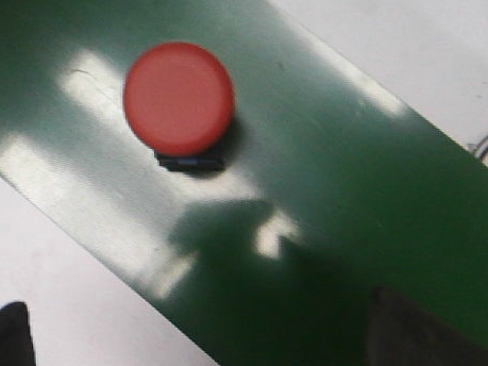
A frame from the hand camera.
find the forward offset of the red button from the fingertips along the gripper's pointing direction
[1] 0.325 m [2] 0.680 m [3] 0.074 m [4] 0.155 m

[3]

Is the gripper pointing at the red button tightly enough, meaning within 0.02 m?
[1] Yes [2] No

[2]

